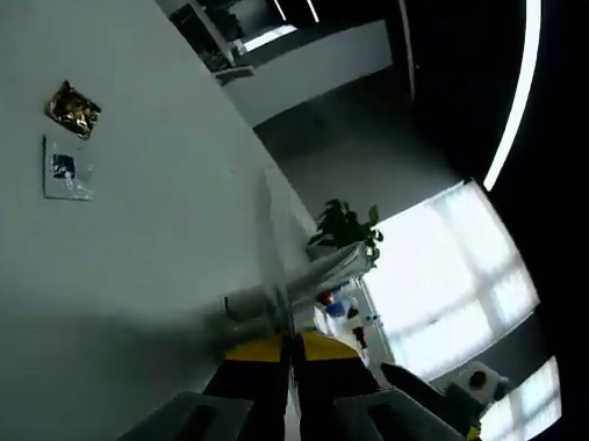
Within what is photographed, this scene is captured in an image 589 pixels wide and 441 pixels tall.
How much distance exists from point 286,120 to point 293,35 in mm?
1409

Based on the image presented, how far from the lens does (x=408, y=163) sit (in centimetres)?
278.6

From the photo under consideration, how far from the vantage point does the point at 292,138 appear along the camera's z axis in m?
3.502

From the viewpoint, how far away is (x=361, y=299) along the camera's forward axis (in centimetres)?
235.9

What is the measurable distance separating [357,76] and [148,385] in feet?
11.619

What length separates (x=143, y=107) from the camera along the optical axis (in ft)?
0.950

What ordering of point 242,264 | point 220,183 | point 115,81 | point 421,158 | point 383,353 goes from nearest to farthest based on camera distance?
point 115,81, point 242,264, point 220,183, point 383,353, point 421,158

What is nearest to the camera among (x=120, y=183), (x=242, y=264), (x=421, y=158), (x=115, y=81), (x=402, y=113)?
(x=120, y=183)

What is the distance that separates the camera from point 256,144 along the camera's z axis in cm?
103.9

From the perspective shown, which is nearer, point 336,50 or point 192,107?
point 192,107

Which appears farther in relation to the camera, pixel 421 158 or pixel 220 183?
pixel 421 158

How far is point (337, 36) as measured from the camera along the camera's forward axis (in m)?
2.344

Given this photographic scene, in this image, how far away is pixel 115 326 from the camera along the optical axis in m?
0.134

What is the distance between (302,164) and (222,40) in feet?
6.414

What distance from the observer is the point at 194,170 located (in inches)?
15.00

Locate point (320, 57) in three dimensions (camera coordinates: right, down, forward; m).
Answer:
(0.329, -2.004, 2.534)

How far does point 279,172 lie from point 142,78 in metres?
1.027

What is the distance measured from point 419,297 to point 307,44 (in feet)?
10.078

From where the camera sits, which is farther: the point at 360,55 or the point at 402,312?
the point at 360,55

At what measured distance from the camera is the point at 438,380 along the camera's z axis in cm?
171.9

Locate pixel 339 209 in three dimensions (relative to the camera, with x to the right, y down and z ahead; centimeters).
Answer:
(20.3, -5.0, 109.3)

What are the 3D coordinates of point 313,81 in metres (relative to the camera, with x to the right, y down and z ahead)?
(0.249, -1.776, 2.789)

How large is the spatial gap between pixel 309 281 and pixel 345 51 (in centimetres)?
323.4
